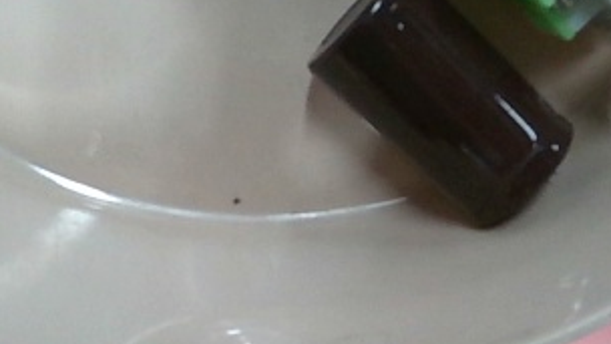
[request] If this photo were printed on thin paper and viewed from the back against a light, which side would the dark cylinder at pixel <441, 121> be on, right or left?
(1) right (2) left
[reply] (2) left
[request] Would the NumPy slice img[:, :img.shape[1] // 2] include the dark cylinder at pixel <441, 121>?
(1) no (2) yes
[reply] (1) no
